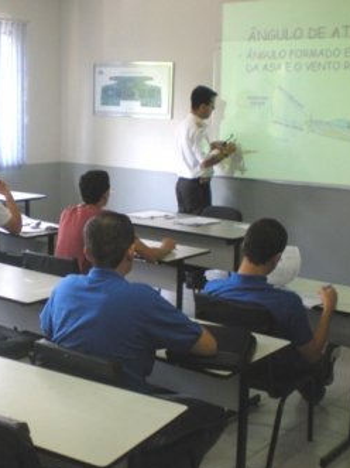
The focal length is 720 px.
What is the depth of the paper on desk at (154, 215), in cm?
555.1
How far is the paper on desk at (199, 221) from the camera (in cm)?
526.6
